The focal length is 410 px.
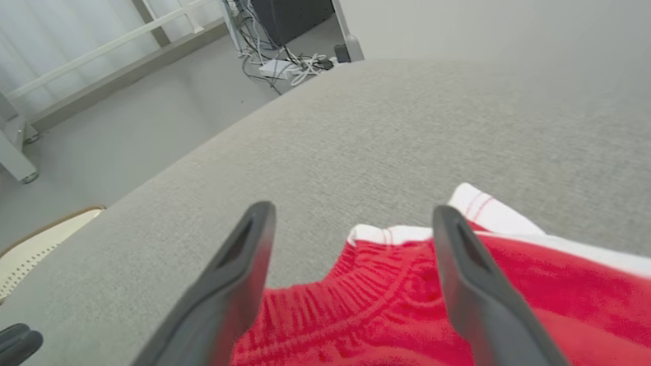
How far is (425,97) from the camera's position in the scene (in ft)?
1.146

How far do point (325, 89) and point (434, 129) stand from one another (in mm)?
194

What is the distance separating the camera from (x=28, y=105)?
221.2 cm

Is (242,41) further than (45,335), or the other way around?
(242,41)

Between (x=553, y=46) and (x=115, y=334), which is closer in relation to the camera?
(x=115, y=334)

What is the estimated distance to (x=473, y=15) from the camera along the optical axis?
2.221 ft

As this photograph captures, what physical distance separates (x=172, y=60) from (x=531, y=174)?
2.443 meters

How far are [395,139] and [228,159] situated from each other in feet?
0.531

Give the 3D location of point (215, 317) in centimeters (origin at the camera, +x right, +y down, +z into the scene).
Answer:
(-2.0, 2.4, 7.5)

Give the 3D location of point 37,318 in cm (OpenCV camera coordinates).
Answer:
(-19.8, 9.3, 28.6)

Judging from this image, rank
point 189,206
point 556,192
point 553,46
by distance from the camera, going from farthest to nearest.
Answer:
point 553,46 → point 189,206 → point 556,192

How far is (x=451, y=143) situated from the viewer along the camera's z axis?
0.889ft

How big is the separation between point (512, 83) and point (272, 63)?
1533 millimetres

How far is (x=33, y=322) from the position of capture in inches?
11.22

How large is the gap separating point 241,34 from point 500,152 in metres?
1.802

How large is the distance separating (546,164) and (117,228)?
1.062 feet

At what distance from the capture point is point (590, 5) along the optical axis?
0.517 metres

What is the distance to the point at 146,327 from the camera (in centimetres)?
22.9

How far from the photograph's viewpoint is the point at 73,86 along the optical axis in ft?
7.433

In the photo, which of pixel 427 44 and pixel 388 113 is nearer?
pixel 388 113

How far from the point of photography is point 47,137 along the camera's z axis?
222.4 cm

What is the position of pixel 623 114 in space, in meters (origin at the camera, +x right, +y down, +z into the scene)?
(0.185, -0.043, 0.238)

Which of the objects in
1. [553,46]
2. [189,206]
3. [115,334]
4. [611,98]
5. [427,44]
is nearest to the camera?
[115,334]
